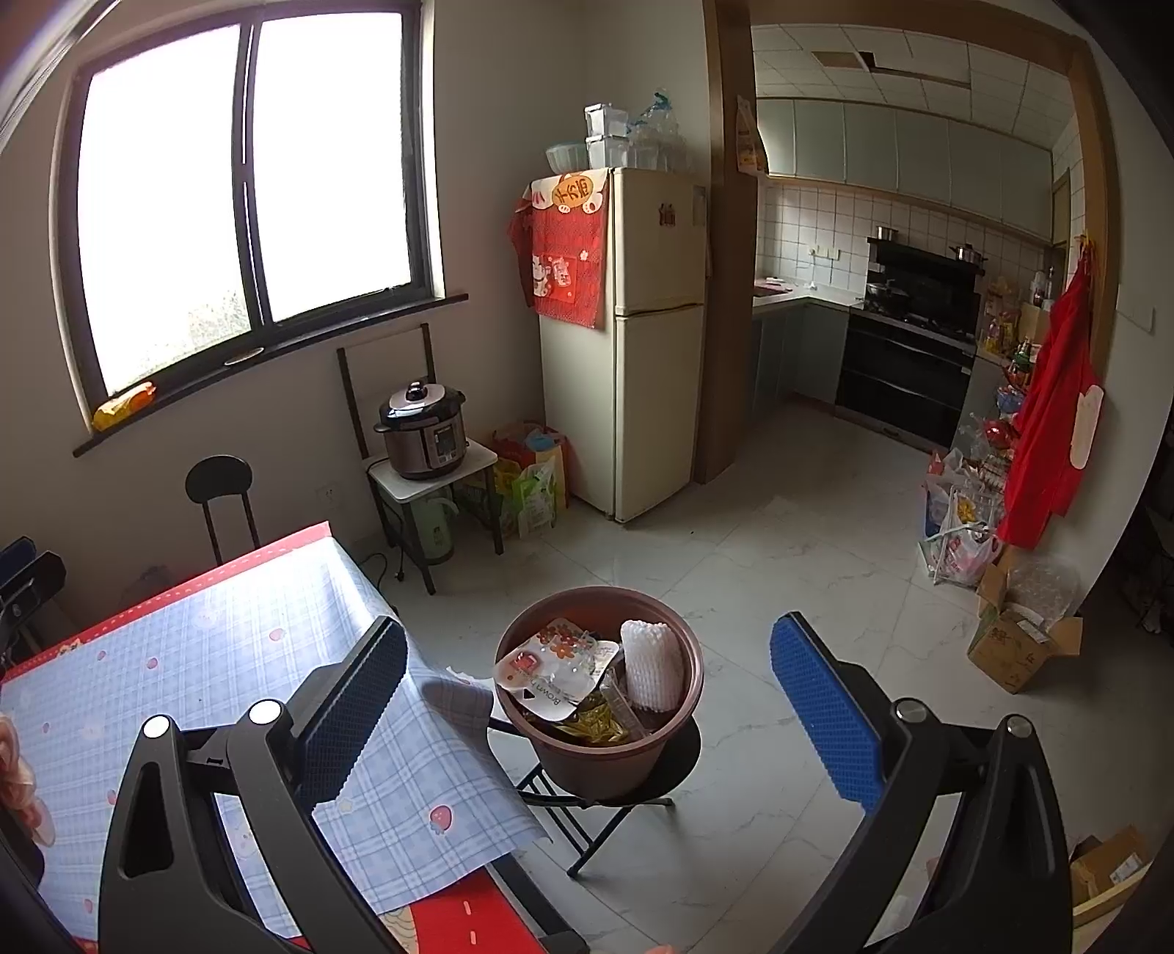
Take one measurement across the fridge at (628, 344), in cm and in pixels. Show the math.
Actual size ≈ 64.4 cm
Opposite edges: (541, 339), (702, 350)
Size in the image = √((702 − 541)² + (350 − 339)²) = 161 px
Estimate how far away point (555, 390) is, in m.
1.817
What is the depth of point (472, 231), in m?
1.495
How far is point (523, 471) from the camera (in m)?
1.715
